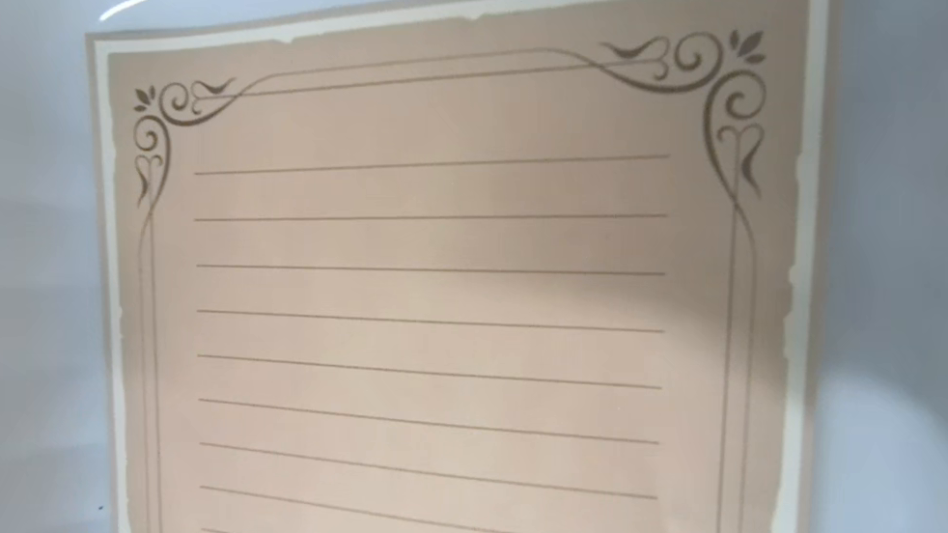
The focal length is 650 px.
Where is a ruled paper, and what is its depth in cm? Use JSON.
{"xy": [461, 228], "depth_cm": 15.5}
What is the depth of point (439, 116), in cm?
15.5
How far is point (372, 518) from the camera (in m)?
0.17
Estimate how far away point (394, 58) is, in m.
0.16
